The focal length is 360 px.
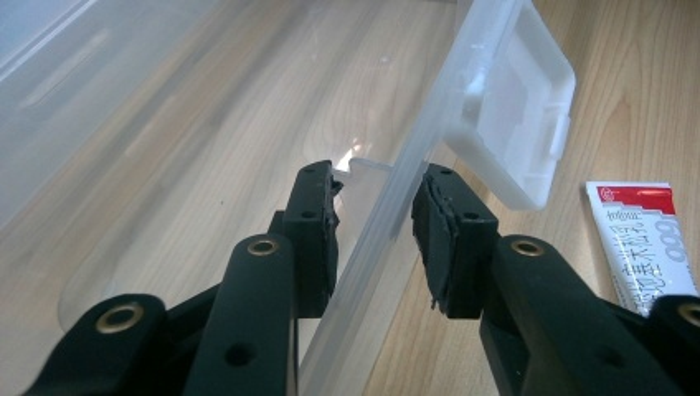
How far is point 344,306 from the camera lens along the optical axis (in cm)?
8.8

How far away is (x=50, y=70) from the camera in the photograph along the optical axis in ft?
0.99

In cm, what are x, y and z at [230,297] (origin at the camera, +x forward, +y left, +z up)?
(6.2, 2.1, -1.7)

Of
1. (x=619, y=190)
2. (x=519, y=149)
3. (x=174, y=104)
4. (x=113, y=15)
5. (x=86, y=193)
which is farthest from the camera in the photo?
(x=113, y=15)

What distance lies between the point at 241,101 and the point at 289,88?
3.5 centimetres

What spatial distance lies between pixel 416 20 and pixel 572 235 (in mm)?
186

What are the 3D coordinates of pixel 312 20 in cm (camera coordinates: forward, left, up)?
(28.4, 3.0, 14.2)

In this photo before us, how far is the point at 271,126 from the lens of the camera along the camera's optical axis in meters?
0.23

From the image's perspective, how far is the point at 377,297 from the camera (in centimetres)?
16.8

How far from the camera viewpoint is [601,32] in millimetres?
228

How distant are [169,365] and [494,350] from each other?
0.203ft

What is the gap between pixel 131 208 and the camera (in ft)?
0.71

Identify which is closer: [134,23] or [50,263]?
[50,263]

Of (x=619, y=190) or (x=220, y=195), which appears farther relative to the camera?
(x=220, y=195)

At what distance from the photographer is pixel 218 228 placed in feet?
0.66

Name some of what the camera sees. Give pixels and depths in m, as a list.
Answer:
- tube [647,240]: 0.150 m

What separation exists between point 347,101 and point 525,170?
0.440ft

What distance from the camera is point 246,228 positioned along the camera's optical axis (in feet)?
0.65
